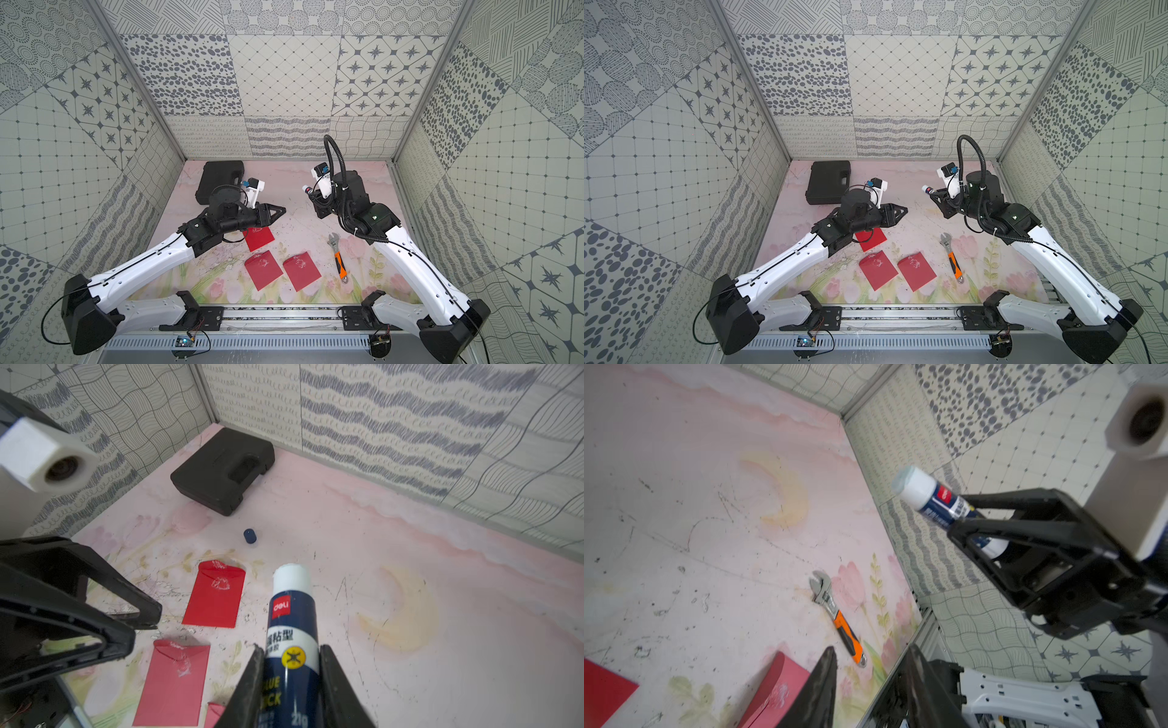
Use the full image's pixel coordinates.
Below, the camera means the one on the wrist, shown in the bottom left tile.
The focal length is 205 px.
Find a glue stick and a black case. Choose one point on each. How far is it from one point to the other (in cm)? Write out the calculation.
Glue stick: at (293, 617), depth ≈ 9.5 cm
Black case: at (221, 468), depth ≈ 52.7 cm
Difference across the image ≈ 27.5 cm
Depth difference = 52.7 - 9.5 = 43.2 cm
Straight-line distance = √(difference across the image² + depth difference²) = √(27.5² + 43.2²) = 51.2 cm
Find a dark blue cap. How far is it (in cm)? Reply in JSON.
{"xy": [249, 536], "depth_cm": 46.8}
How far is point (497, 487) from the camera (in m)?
0.422
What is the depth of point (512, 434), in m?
0.354
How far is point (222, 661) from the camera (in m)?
0.369
